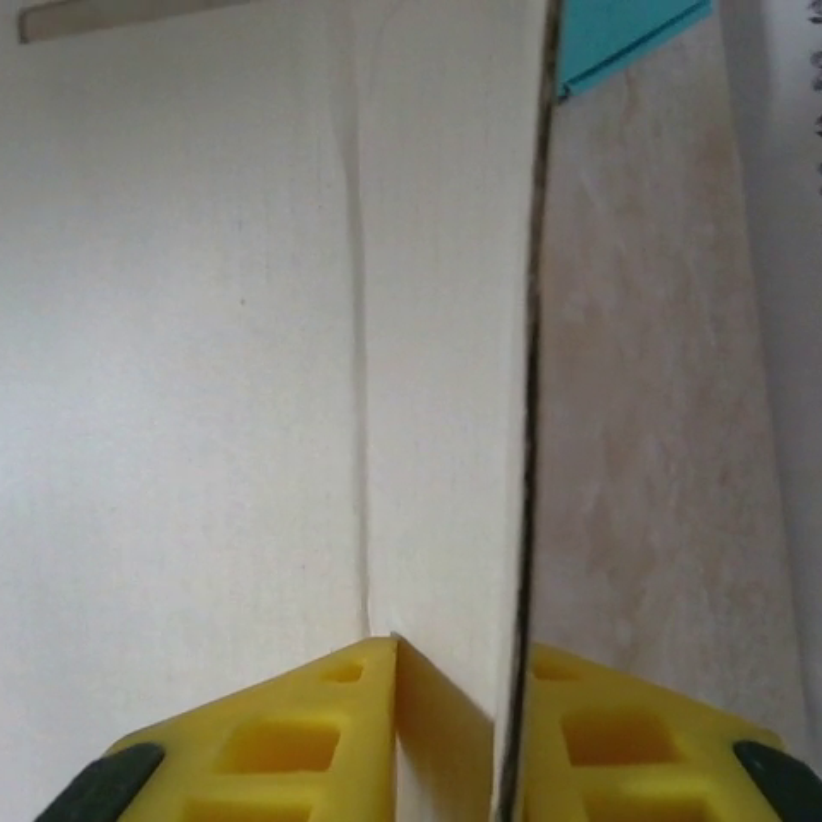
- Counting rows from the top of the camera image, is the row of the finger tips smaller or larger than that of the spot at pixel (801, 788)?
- Smaller.
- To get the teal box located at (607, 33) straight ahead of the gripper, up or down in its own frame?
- Up.
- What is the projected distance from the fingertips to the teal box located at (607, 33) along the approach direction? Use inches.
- 8.0 inches.
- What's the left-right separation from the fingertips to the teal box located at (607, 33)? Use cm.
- 5.8 centimetres right.
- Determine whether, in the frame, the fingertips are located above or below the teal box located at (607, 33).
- Below.
